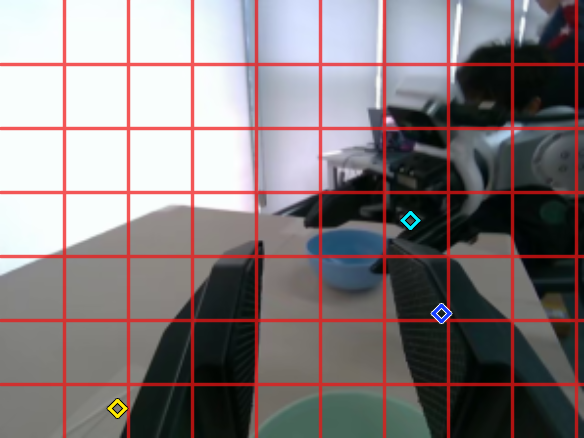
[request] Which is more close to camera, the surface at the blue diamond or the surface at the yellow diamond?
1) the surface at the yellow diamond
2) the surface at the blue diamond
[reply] 2) the surface at the blue diamond
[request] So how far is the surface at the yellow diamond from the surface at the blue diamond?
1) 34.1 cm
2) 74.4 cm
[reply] 1) 34.1 cm
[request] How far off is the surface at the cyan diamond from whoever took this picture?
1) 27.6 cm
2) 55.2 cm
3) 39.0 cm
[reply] 1) 27.6 cm
